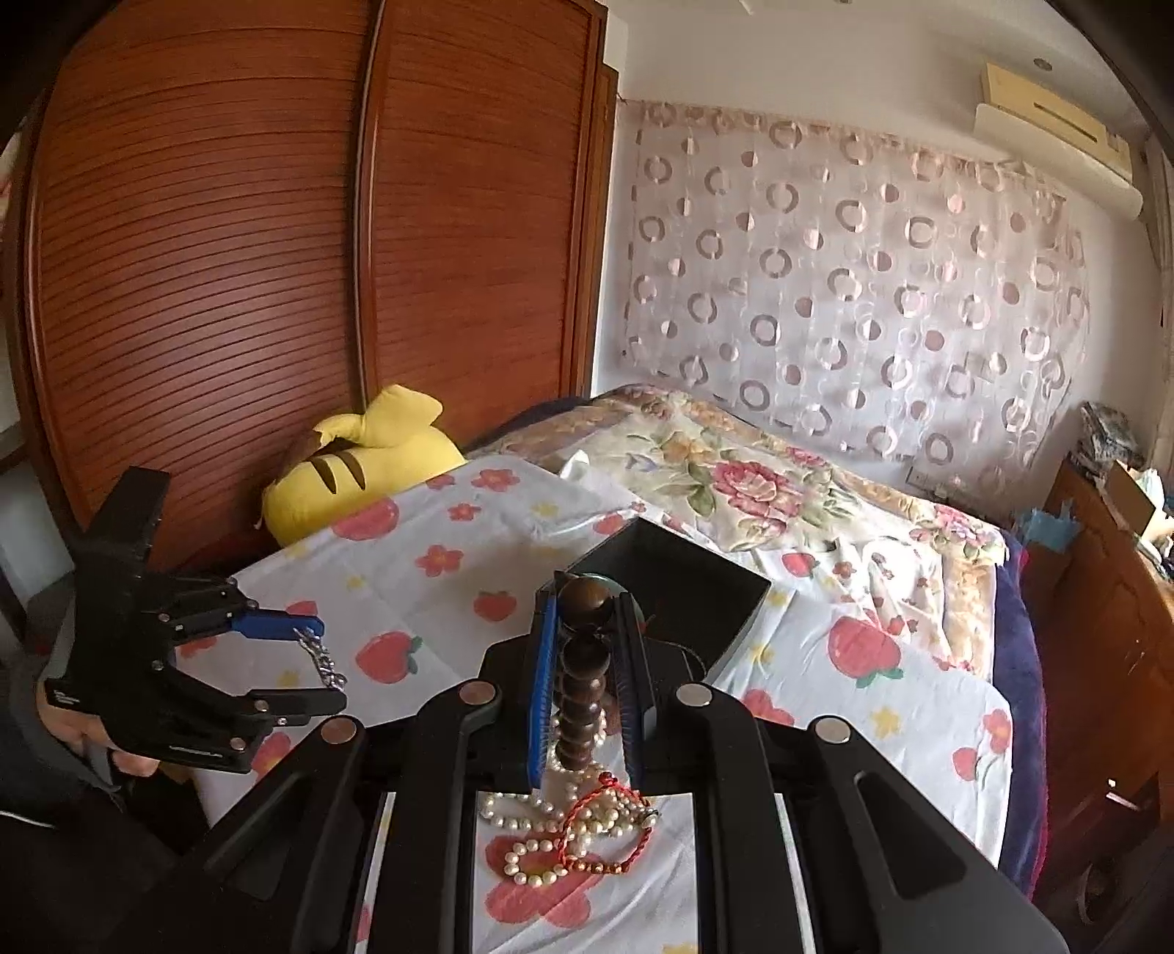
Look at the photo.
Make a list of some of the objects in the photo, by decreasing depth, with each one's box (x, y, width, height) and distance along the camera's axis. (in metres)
1. patterned curtain: [621, 102, 468, 402], 1.547 m
2. floral blanket: [486, 385, 519, 295], 0.833 m
3. yellow plush toy: [262, 385, 202, 161], 0.713 m
4. floral blanket: [177, 456, 835, 498], 0.369 m
5. black box: [568, 518, 202, 153], 0.363 m
6. red braided bracelet: [556, 771, 96, 103], 0.220 m
7. white pearl necklace: [478, 713, 178, 174], 0.210 m

